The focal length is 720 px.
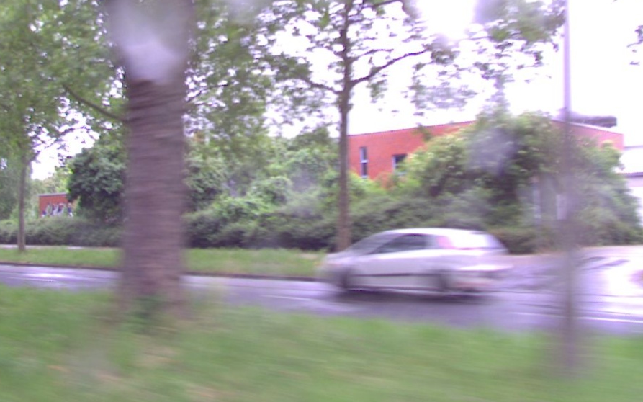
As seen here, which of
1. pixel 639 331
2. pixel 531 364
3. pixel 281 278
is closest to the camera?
pixel 531 364

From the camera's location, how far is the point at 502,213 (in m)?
27.8

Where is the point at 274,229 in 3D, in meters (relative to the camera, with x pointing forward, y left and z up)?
(32.94, 2.19, -1.26)

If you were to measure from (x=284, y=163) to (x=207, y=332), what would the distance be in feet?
119

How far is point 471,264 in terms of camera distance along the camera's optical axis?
14.5 m

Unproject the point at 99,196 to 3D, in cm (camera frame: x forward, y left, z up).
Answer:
(4334, 1367, 28)

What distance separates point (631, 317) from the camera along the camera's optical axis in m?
13.4

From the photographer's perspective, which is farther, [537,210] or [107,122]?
[107,122]

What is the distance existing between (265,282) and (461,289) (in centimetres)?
859

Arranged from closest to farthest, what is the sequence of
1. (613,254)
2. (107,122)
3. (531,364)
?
(531,364) → (613,254) → (107,122)

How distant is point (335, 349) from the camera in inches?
317

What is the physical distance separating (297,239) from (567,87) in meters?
26.6

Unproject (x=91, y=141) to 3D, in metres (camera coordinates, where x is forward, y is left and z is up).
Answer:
(37.81, 12.28, 3.08)

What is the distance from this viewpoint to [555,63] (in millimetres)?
4928

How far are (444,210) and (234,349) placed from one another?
78.8 feet

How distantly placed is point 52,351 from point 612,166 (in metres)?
32.3

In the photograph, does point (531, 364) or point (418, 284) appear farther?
point (418, 284)

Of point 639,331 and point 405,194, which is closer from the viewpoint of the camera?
point 639,331

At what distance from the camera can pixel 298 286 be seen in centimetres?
2088

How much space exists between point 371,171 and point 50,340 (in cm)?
3550

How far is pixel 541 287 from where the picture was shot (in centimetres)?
1458

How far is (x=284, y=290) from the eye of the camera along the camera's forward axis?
20.9 m

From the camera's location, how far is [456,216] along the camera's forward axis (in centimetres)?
2810
